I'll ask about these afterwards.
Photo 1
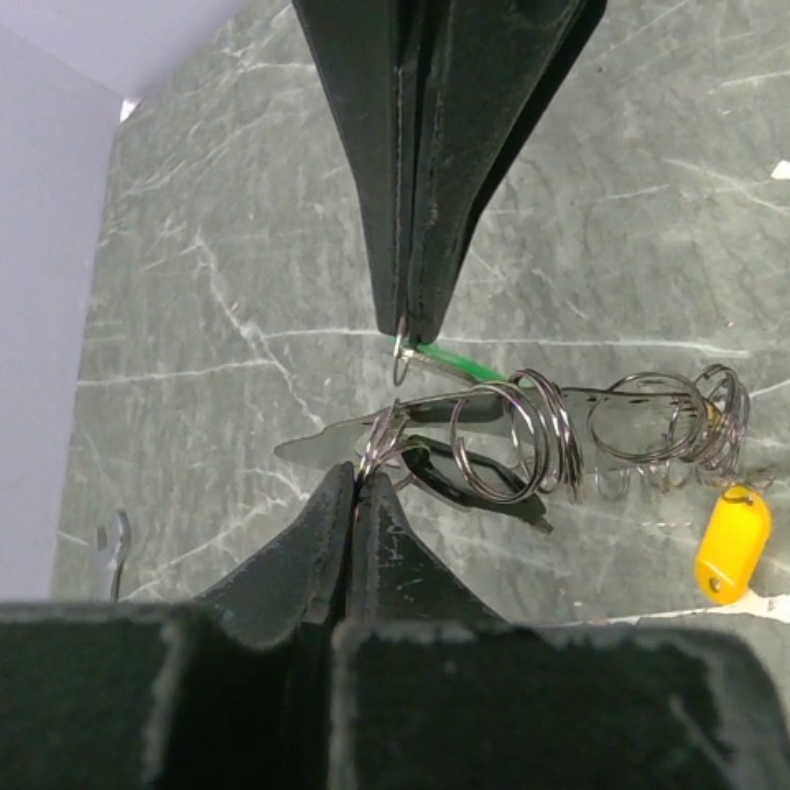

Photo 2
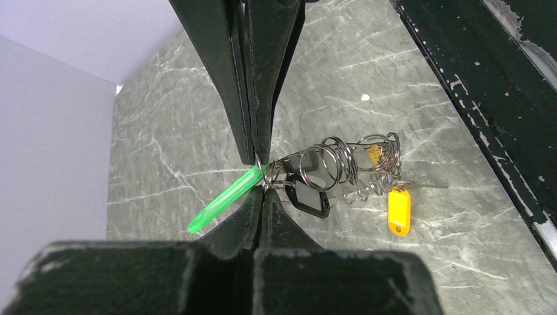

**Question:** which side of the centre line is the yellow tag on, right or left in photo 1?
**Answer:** Right

